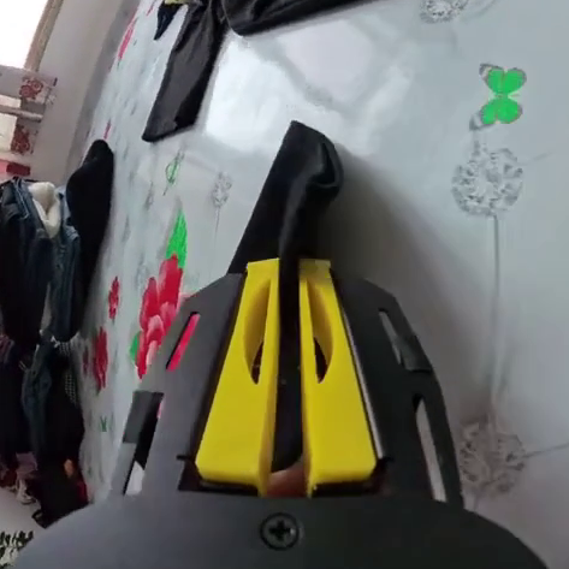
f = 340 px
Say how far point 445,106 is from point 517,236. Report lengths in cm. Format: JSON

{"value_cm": 8.7}

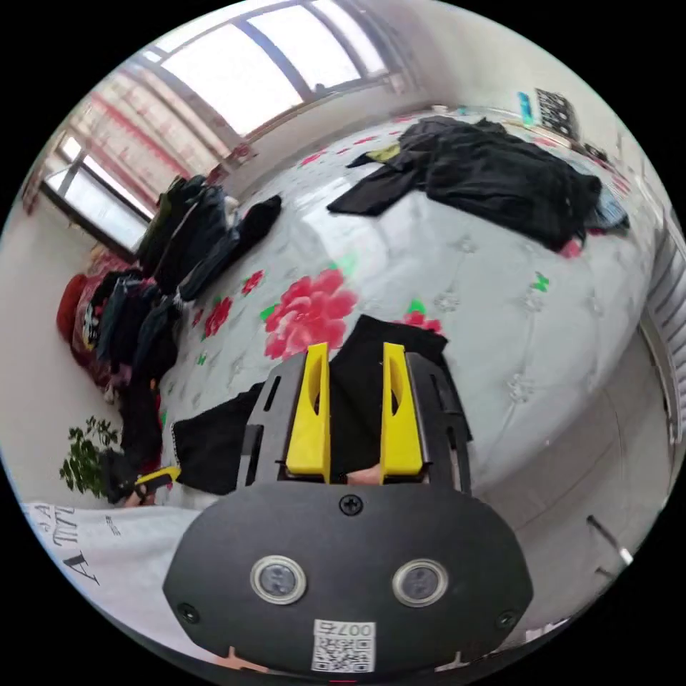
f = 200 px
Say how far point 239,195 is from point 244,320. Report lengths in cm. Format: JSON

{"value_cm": 171.7}

